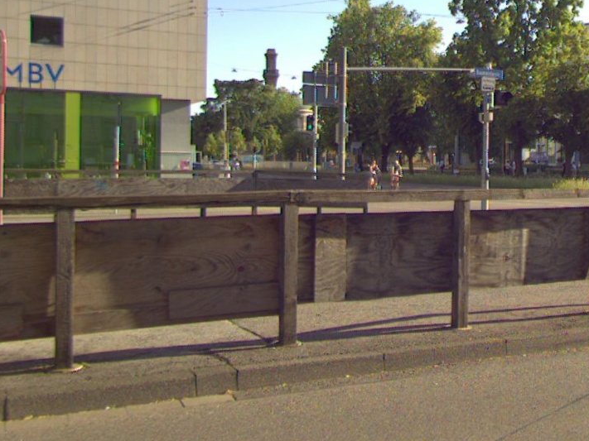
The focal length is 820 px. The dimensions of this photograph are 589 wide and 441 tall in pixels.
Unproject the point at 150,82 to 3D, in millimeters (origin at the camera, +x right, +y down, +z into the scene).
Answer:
(-6484, -6241, 39614)

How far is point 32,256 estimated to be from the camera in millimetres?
5452

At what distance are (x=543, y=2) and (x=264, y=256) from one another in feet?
211

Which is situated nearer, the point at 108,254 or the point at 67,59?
the point at 108,254

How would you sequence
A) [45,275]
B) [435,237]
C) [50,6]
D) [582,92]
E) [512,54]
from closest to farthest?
[45,275] < [435,237] < [50,6] < [582,92] < [512,54]

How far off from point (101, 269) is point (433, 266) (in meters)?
2.44

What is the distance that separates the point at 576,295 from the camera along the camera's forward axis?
7.49 meters

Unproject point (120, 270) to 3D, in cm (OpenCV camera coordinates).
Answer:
(-108, 30, 559)

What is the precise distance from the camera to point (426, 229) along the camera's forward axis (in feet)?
20.7

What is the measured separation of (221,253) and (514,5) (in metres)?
64.1

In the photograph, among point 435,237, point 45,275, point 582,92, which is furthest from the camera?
point 582,92

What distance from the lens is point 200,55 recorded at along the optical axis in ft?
132

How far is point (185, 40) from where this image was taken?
40.0 m

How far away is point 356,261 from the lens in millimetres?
6137

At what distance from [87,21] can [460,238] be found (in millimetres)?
34948

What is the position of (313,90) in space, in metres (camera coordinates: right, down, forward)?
(0.89, -5.35, 35.08)

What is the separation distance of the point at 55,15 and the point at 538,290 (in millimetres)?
36661

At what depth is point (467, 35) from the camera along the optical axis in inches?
2522

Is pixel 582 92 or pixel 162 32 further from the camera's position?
pixel 582 92

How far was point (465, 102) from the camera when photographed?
223ft

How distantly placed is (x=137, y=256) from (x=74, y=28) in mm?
34944

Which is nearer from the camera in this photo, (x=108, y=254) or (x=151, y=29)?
(x=108, y=254)

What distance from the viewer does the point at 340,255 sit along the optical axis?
20.1ft
